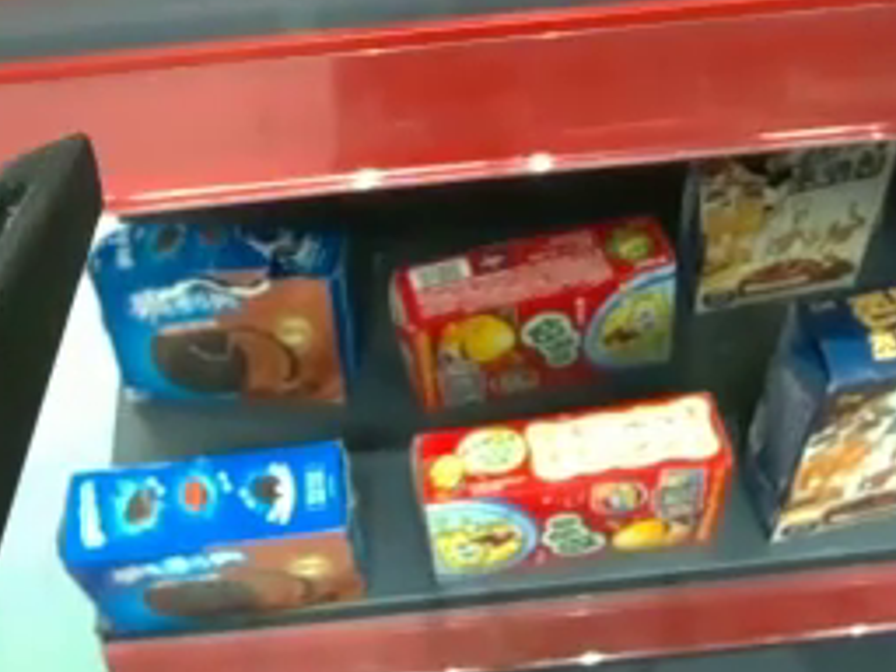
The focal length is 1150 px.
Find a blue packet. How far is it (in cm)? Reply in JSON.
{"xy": [208, 537], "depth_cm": 52.7}
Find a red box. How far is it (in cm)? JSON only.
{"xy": [579, 484], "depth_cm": 54.4}
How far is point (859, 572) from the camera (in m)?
0.59
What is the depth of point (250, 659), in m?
0.59
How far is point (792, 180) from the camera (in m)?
0.61
